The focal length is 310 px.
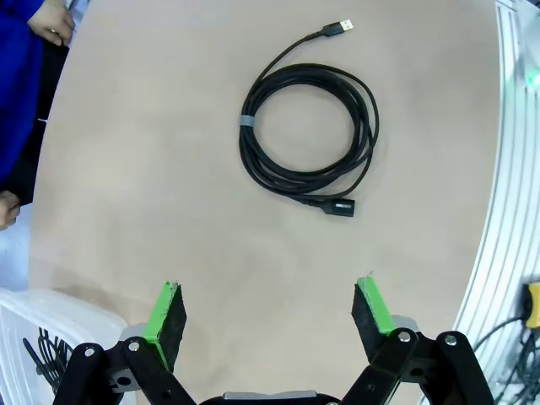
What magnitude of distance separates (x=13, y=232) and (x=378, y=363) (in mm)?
2086

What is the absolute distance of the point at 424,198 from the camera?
30.3 centimetres

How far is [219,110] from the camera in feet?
1.061

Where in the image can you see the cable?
(247, 139)

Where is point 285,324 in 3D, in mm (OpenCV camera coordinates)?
(18, 130, 324)

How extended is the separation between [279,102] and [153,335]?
0.904 ft

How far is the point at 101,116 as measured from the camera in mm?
340

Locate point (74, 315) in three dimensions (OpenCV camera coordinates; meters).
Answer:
(-0.226, 0.126, 0.291)

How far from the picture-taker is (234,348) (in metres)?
0.332

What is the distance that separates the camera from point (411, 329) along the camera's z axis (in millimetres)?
94

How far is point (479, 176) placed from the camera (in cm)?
29.5

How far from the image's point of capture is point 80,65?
34.2 cm

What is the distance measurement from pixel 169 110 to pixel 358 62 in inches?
8.71

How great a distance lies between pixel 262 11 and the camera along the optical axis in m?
0.314

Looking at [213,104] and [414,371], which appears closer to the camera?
[414,371]

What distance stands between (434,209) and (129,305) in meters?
0.379

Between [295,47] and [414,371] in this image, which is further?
[295,47]

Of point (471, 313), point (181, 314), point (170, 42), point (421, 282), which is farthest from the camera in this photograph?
point (471, 313)
